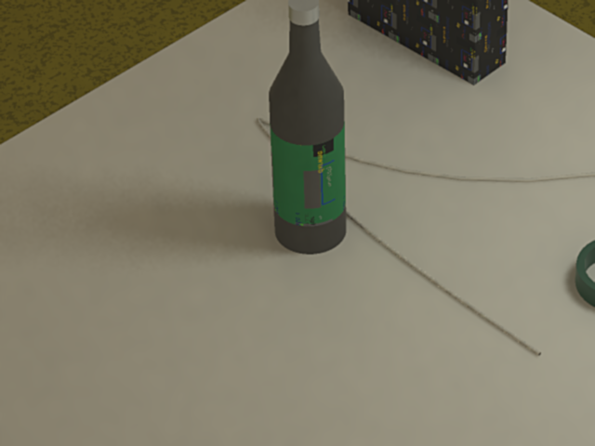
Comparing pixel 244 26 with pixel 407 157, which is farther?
pixel 244 26

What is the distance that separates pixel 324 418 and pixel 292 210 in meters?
0.247

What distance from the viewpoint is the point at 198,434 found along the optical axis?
2.329 metres

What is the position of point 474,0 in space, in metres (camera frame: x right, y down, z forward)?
(0.194, -0.244, 2.633)

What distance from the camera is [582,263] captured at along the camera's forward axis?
245.8 centimetres

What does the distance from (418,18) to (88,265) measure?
0.496 m

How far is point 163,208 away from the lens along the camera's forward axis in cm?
257.3

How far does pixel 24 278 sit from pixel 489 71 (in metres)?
0.594

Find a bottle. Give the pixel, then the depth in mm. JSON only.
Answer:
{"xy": [308, 141], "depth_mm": 2409}

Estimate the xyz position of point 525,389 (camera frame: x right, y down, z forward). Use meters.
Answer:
(0.224, 0.164, 2.362)

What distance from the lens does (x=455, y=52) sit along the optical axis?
8.874 ft

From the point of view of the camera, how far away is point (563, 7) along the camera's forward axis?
4359mm

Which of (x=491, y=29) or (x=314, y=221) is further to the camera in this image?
(x=491, y=29)

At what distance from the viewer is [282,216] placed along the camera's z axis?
2.495 meters

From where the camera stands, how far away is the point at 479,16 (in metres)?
2.650

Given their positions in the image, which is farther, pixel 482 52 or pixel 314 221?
pixel 482 52

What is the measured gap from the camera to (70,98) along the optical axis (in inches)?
165.56

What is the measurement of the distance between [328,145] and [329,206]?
0.272 ft
